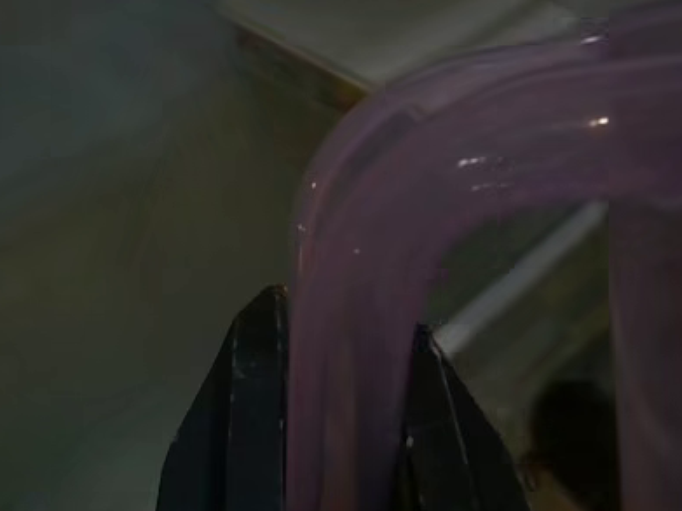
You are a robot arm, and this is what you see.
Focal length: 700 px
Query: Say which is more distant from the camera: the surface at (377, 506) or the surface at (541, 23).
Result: The surface at (541, 23).
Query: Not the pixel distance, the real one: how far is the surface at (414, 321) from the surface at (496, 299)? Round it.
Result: 10 inches.
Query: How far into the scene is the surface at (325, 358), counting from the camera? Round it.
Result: 3 inches.
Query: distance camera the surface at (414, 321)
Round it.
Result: 3 inches.
